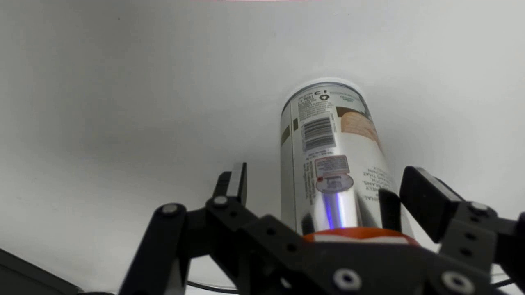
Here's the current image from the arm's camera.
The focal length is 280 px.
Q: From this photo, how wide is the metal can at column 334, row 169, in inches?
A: ~2.5 inches
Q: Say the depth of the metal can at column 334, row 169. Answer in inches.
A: ~6.1 inches
